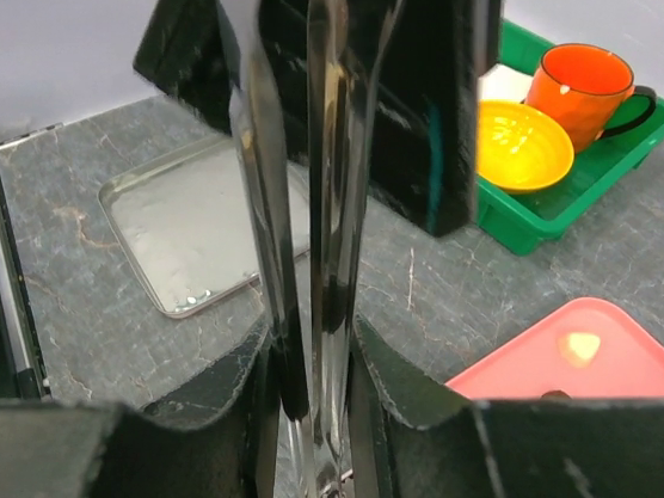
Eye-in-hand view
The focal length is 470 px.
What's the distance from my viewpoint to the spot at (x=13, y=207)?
46.6 centimetres.

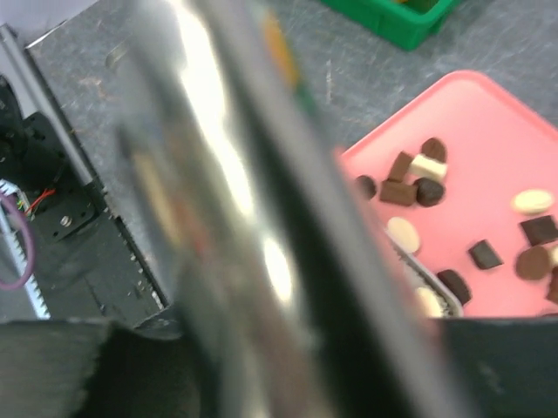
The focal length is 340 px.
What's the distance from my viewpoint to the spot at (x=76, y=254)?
40.4 centimetres.

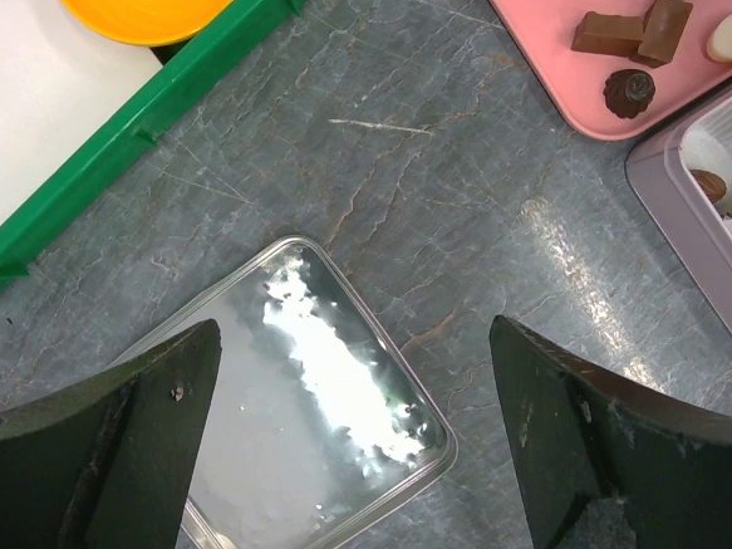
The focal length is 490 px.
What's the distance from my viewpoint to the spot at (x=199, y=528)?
33.8 centimetres.

